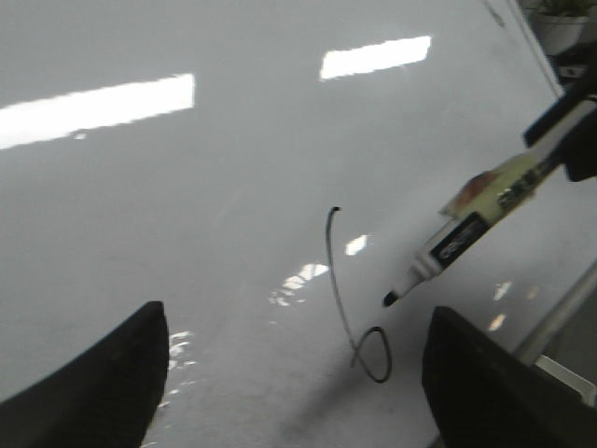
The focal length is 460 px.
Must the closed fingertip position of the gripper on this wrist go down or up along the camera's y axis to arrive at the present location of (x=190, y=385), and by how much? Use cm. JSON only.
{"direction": "down", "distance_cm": 6.0}

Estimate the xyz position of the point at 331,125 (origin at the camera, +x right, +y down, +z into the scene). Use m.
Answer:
(0.025, -0.061, 0.352)

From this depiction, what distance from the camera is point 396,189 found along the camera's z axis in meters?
0.366

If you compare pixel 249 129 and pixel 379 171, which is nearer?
pixel 249 129

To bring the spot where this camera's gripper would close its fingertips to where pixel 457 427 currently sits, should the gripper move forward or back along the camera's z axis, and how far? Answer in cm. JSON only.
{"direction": "back", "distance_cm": 1.9}

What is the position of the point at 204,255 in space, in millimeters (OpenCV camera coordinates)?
(-55, 29, 266)

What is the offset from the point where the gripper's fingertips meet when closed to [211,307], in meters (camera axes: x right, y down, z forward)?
(-0.049, 0.024, 0.142)

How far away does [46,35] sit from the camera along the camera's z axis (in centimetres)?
25.8

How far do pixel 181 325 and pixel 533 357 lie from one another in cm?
30.4

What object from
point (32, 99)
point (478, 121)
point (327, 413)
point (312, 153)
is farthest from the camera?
point (478, 121)

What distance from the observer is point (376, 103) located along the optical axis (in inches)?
15.27

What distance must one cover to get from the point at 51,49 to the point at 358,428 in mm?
282

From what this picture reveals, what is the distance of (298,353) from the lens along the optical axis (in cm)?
27.5

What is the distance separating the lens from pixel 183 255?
260 millimetres

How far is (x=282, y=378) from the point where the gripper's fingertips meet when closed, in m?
0.163

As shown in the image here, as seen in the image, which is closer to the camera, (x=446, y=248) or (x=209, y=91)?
(x=446, y=248)

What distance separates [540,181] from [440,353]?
14.5cm

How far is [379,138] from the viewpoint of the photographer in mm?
375

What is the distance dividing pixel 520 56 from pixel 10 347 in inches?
22.63

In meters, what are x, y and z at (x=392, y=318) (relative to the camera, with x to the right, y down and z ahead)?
(0.064, 0.079, 0.319)

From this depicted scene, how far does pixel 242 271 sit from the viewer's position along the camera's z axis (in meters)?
0.275

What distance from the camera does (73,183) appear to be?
0.793 feet

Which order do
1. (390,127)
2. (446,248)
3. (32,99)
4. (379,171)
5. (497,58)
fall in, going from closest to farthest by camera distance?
(446,248) < (32,99) < (379,171) < (390,127) < (497,58)

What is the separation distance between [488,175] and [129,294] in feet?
0.624

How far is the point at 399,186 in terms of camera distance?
0.369 metres

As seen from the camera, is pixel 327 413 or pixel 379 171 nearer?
pixel 327 413

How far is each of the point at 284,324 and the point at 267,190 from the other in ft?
0.282
